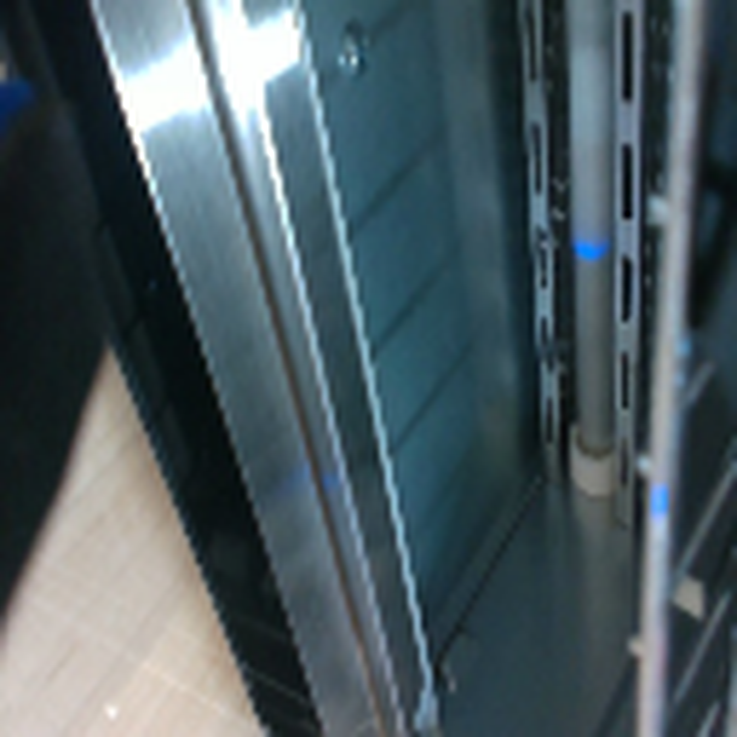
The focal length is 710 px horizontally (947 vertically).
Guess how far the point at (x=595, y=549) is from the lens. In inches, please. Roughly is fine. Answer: About 8 inches from the camera.
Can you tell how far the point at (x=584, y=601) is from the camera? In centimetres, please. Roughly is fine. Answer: Close to 20 centimetres.
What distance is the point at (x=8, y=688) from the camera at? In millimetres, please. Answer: Somewhere near 129 millimetres.
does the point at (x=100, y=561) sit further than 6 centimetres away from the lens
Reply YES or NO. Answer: YES
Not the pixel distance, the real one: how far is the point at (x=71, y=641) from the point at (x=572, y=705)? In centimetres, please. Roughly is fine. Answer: I get 12 centimetres.
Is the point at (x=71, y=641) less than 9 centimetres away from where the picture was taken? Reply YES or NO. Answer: NO
